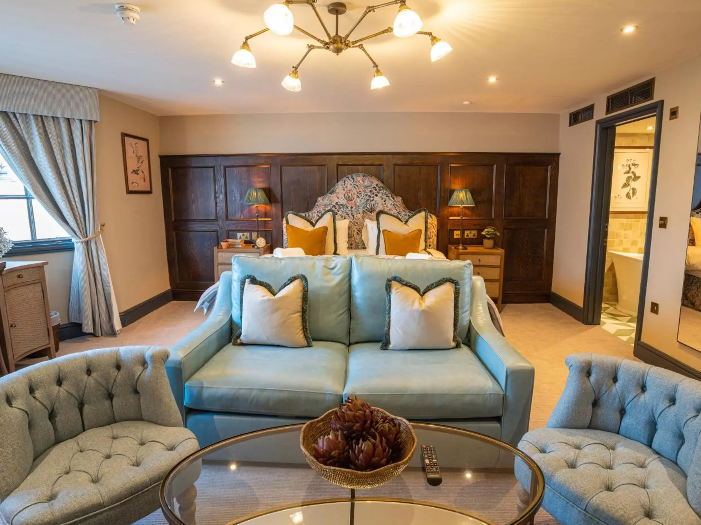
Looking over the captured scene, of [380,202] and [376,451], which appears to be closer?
[376,451]

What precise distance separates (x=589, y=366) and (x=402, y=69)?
2615 millimetres

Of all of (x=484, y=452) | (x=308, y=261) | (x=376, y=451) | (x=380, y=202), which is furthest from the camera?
(x=380, y=202)

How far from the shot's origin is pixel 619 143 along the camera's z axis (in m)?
5.26

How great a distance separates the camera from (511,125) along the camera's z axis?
5167 mm

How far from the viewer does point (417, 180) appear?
207 inches

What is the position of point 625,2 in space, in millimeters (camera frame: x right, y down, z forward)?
(1410, -1333, 2133)

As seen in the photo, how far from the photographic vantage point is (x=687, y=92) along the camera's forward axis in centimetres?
303

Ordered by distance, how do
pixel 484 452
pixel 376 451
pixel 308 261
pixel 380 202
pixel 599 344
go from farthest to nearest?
pixel 380 202
pixel 599 344
pixel 308 261
pixel 484 452
pixel 376 451

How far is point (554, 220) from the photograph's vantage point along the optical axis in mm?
5263

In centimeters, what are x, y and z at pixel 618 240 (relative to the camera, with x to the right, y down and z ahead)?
(350, -29, 545)

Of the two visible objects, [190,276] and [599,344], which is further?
[190,276]

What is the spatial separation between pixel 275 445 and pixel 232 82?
10.6ft

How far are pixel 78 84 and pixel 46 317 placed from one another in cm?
207

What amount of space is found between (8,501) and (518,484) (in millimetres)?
1670

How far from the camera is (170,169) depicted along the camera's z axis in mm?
5429

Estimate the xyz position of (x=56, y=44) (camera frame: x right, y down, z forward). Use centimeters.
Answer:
(-192, -143, 281)

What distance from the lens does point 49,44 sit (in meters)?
2.81

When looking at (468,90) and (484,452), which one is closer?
(484,452)

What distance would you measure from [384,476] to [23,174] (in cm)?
403

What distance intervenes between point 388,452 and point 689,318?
2.92m

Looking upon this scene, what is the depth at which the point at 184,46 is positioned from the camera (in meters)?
2.84

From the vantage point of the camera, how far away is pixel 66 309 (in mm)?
4149
